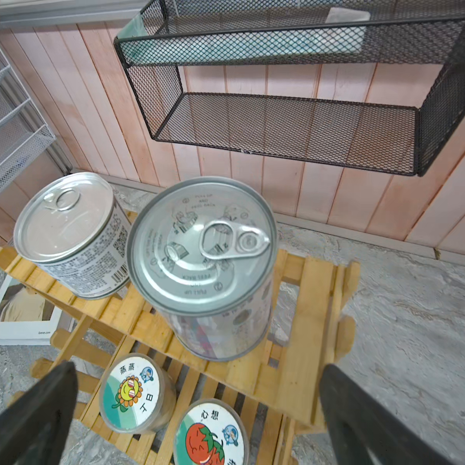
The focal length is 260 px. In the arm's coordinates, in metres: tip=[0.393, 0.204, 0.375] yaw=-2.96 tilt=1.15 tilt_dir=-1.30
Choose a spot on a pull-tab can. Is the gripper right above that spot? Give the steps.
Pull-tab can: at (202, 236)
Spot straight below the gripper: (242, 430)
Gap right in the picture ≈ 0.003 m
Gap up in the picture ≈ 0.056 m
Picture right, in the arm's axes = (cos(yaw), sin(yaw)) = (cos(-2.96), sin(-2.96)) = (-0.984, -0.181)
Picture up, in the arm's axes = (-sin(yaw), cos(yaw)) = (0.181, -0.984)
Move = gap right × picture right + gap up × picture up = 0.003 × (-0.984, -0.181) + 0.056 × (0.181, -0.984) = (0.007, -0.056) m
New position = tip + move = (0.393, 0.204) + (0.007, -0.056) = (0.400, 0.148) m
Length of the move = √(0.007² + (-0.056)²) = 0.056 m
Lined up (within 0.02 m)? 0.056 ≥ 0.02, so no
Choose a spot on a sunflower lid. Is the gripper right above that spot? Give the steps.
Sunflower lid: at (130, 393)
Spot straight below the gripper: (242, 430)
Gap right in the picture ≈ -0.138 m
Gap up in the picture ≈ 0.036 m
Picture right, in the arm's axes = (cos(yaw), sin(yaw)) = (cos(-2.96), sin(-2.96)) = (-0.984, -0.181)
Picture up, in the arm's axes = (-sin(yaw), cos(yaw)) = (0.181, -0.984)
Move = gap right × picture right + gap up × picture up = -0.138 × (-0.984, -0.181) + 0.036 × (0.181, -0.984) = (0.142, -0.010) m
New position = tip + move = (0.393, 0.204) + (0.142, -0.010) = (0.535, 0.194) m
Length of the move = √(0.142² + (-0.010)²) = 0.142 m
Lined up (within 0.02 m)? 0.142 ≥ 0.02, so no
